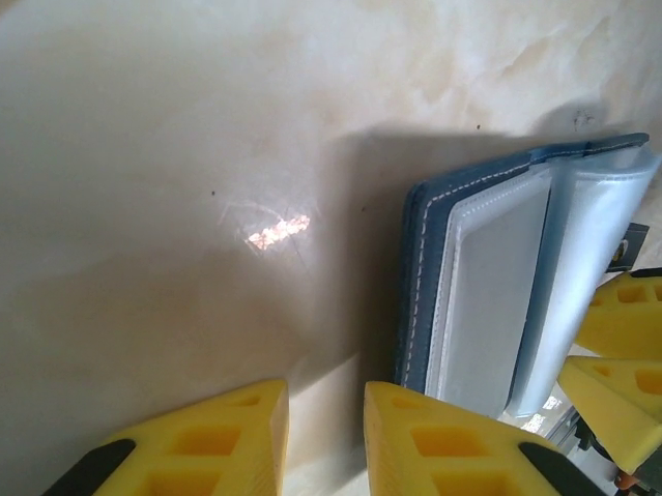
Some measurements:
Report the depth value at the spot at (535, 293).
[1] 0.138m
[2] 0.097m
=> [1] 0.138m
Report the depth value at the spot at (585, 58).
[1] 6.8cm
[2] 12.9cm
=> [2] 12.9cm
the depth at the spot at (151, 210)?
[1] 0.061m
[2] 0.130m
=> [1] 0.061m
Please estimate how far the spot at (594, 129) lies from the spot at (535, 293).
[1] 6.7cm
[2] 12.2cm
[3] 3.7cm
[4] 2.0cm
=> [1] 6.7cm
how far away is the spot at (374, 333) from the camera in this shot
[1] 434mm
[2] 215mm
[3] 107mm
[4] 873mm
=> [3] 107mm
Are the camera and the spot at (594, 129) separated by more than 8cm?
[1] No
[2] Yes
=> [2] Yes
